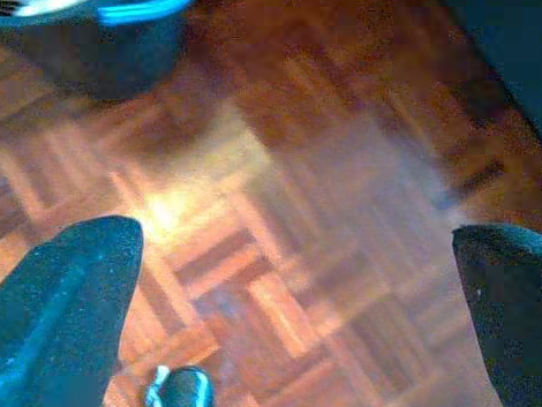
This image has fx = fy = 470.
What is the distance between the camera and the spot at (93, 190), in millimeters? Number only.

656

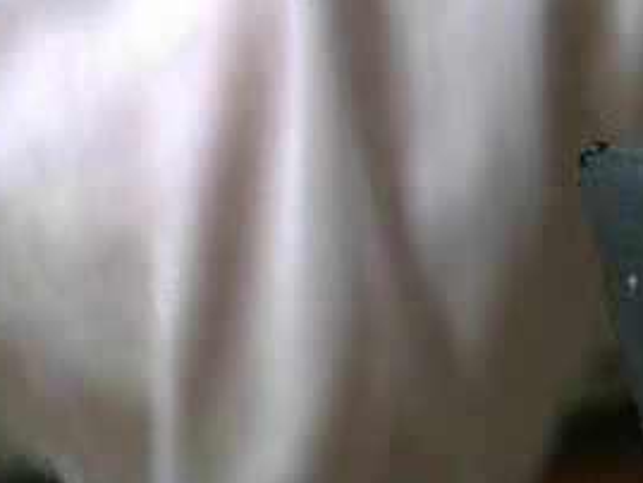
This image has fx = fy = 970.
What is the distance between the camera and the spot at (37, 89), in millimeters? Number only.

171

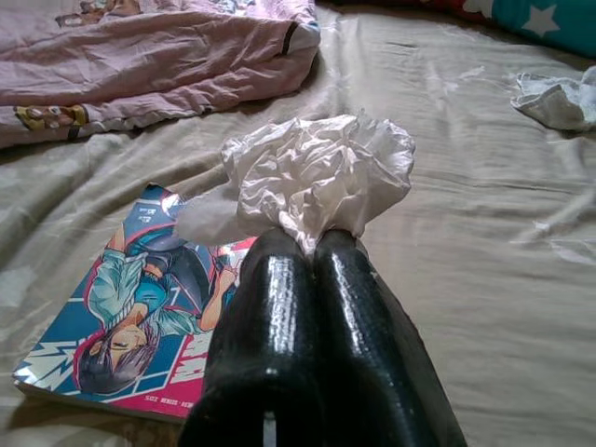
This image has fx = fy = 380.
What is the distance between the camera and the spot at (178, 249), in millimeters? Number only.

327

